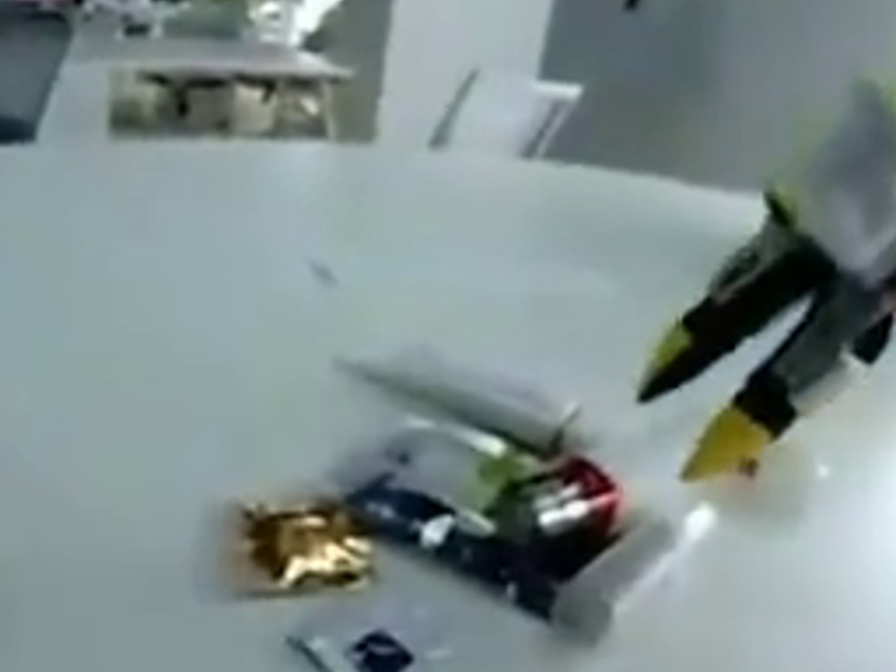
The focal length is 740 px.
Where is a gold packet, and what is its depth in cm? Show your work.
Pixel: (299, 547)
Opposite edges: (239, 547), (369, 547)
Span in the image = 369 − 239 = 130 px
Actual span ≈ 6.1 cm
Distance from the camera = focal length × actual span ÷ span in the image = 740 × 6.1 ÷ 130 = 34.7 cm
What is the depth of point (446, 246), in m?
0.761
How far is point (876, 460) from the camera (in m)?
0.496
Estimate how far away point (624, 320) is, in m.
0.654
